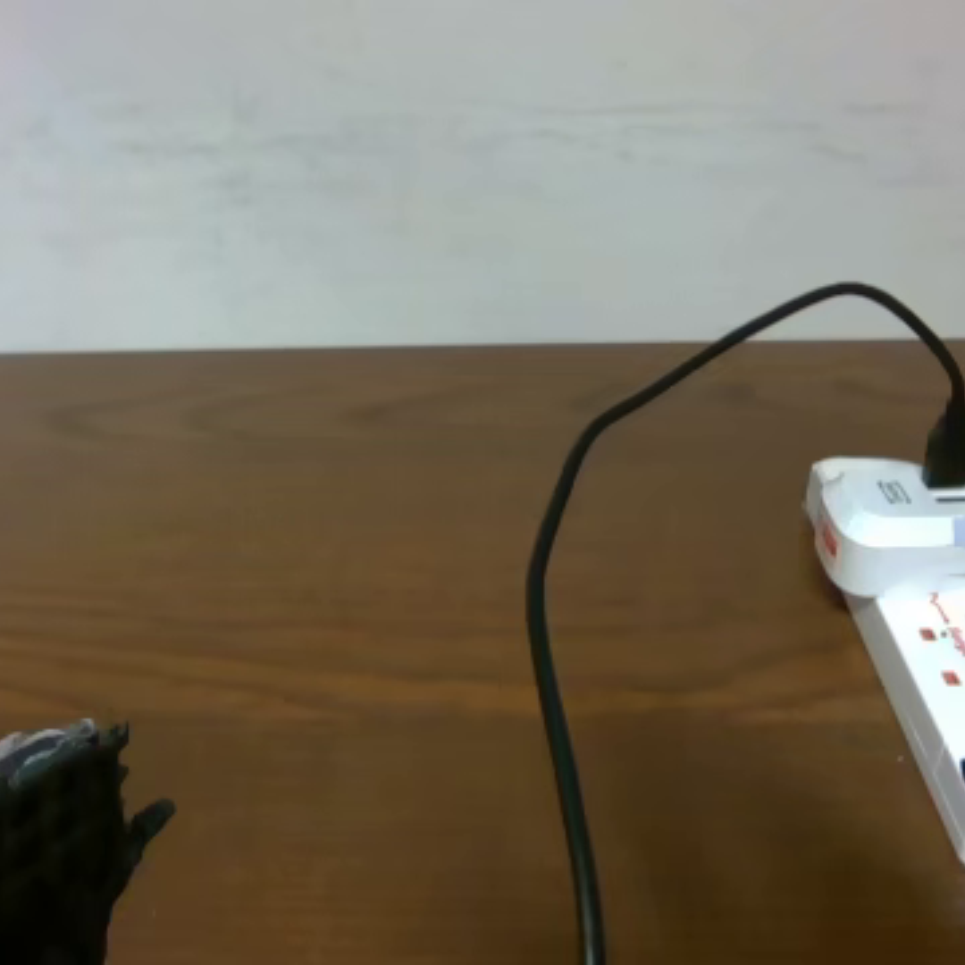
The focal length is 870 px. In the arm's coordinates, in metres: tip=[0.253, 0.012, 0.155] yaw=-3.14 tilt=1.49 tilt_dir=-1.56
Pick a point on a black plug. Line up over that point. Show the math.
Black plug: at (950, 457)
Going straight down, the gripper lands: below the picture
Gap right in the picture ≈ 0.155 m
Gap up in the picture ≈ 0.232 m
Picture right, in the arm's axes = (cos(yaw), sin(yaw)) = (cos(-3.14), sin(-3.14)) = (-1.000, -0.002)
Picture up, in the arm's axes = (-sin(yaw), cos(yaw)) = (0.002, -1.000)
Move = gap right × picture right + gap up × picture up = 0.155 × (-1.000, -0.002) + 0.232 × (0.002, -1.000) = (-0.155, -0.232) m
Goal = tip + move = (0.253, 0.012) + (-0.155, -0.232) = (0.098, -0.220) m
Distance to move = √((-0.155)² + (-0.232)²) = 0.279 m
Lined up to begin with (within 0.02 m)? 0.279 ≥ 0.02, so no
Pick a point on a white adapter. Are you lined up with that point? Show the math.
White adapter: at (912, 540)
Going straight down, the gripper lands: below the picture
Gap right in the picture ≈ 0.137 m
Gap up in the picture ≈ 0.211 m
Picture right, in the arm's axes = (cos(yaw), sin(yaw)) = (cos(-3.14), sin(-3.14)) = (-1.000, -0.002)
Picture up, in the arm's axes = (-sin(yaw), cos(yaw)) = (0.002, -1.000)
Move = gap right × picture right + gap up × picture up = 0.137 × (-1.000, -0.002) + 0.211 × (0.002, -1.000) = (-0.137, -0.211) m
Goal = tip + move = (0.253, 0.012) + (-0.137, -0.211) = (0.116, -0.199) m
Distance to move = √((-0.137)² + (-0.211)²) = 0.252 m
Lined up (within 0.02 m)? 0.252 ≥ 0.02, so no
